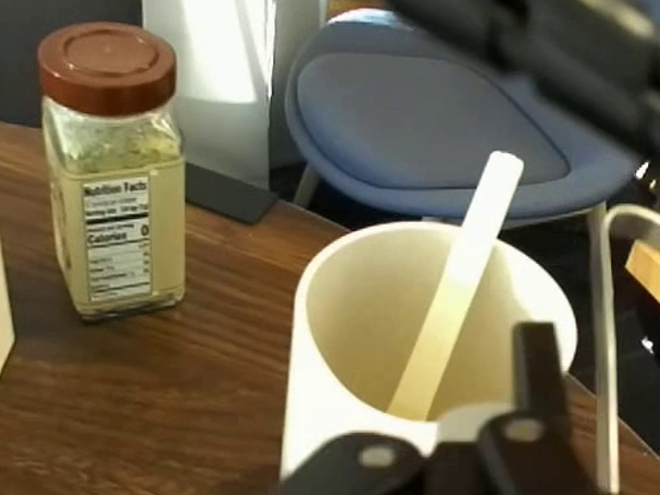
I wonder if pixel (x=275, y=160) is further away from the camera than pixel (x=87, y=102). yes
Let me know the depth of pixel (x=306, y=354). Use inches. Around 10 inches.
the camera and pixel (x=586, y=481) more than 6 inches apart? no
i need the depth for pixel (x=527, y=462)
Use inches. Close to 5 inches.
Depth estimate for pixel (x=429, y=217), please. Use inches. The camera is 66 inches from pixel (x=429, y=217).
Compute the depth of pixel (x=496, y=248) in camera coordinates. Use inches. Somewhere near 12 inches.
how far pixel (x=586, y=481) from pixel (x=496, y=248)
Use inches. Best guess: 7 inches.
